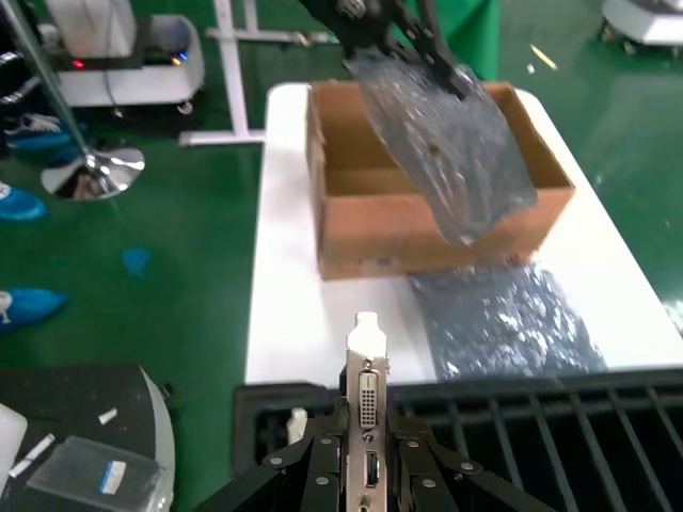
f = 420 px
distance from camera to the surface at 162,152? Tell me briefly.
5.8 feet or so.
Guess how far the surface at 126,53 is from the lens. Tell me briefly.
Depth: 5.8 feet.
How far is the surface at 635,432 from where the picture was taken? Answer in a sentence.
The surface at 635,432 sits about 1.3 feet away.
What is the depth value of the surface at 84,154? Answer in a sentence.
It's 5.3 feet away.
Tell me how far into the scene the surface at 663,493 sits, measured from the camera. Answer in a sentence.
It's about 1.1 feet away.
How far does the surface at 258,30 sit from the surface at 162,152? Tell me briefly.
3.8 feet or so.
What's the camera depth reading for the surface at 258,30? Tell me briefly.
8.0 feet or so.
